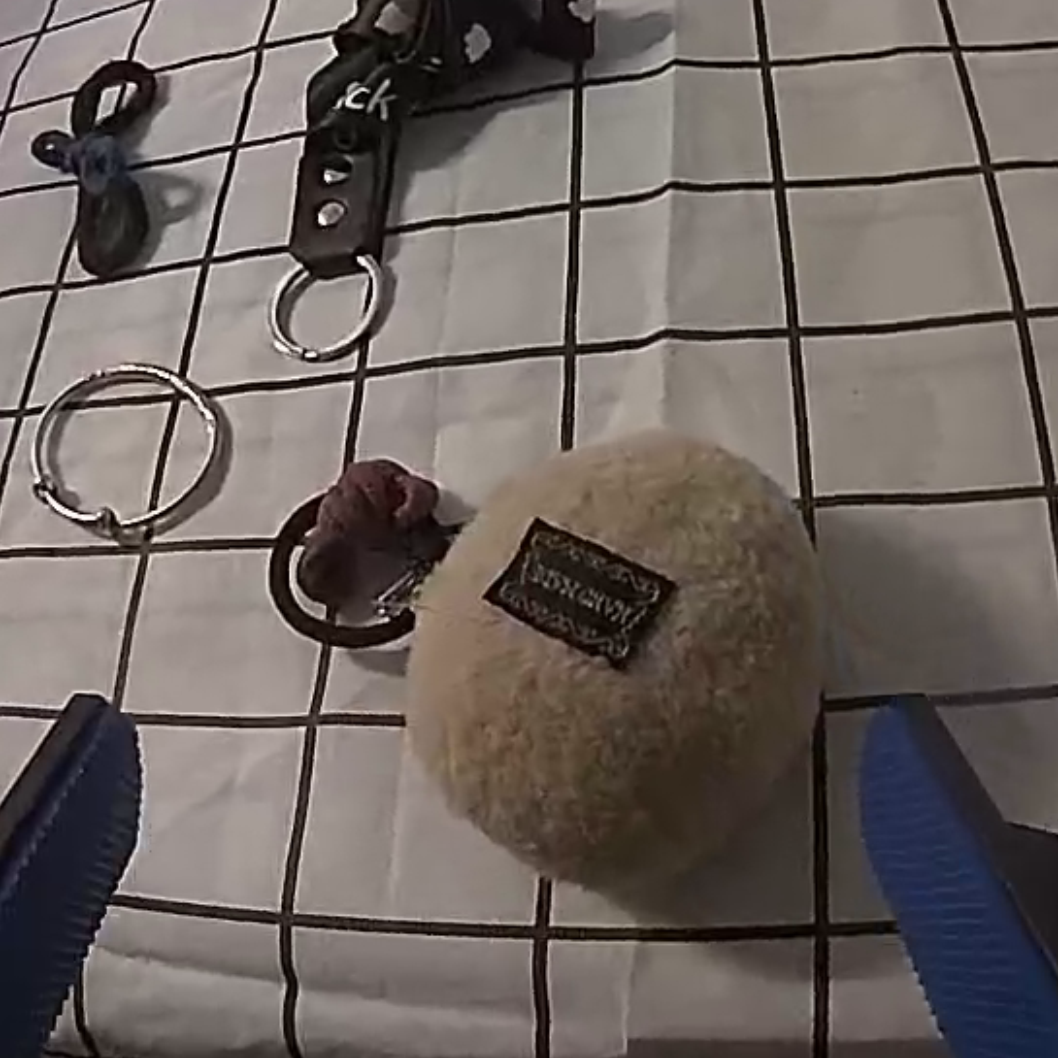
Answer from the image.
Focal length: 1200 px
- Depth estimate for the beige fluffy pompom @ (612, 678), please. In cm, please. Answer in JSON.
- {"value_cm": 17.0}
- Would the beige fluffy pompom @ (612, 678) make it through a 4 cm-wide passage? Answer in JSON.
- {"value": false}
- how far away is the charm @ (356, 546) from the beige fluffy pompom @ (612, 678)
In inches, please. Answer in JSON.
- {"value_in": 3.0}
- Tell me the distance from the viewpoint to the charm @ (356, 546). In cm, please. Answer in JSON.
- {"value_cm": 23.0}
